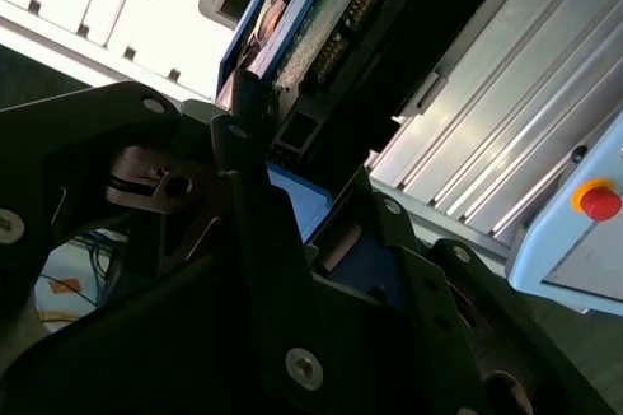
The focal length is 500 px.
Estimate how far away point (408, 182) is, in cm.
48.1
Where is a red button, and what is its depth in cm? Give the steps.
Position in the image: (600, 204)
Opposite edges: (585, 182), (607, 220)
Span in the image = √((607 − 585)² + (220 − 182)²) = 44 px
Actual span ≈ 3.6 cm
Distance = focal length × actual span ÷ span in the image = 500 × 3.6 ÷ 44 = 40.9 cm
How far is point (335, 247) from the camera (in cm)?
13.1
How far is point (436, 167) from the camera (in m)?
0.472
